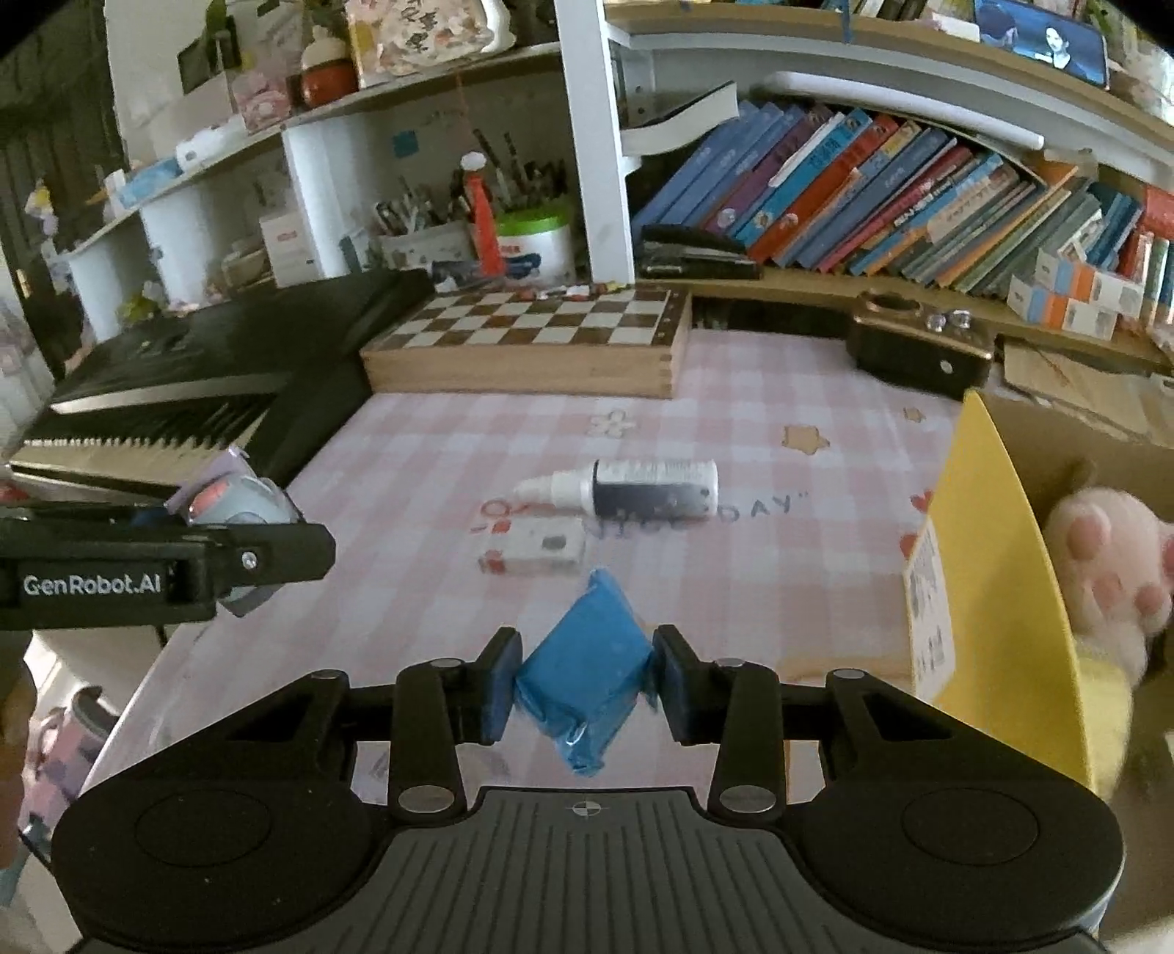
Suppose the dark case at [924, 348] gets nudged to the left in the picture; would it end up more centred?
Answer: yes
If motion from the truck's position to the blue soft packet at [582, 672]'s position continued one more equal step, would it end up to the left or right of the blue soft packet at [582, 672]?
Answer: right
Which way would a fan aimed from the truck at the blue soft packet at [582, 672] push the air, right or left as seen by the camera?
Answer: right
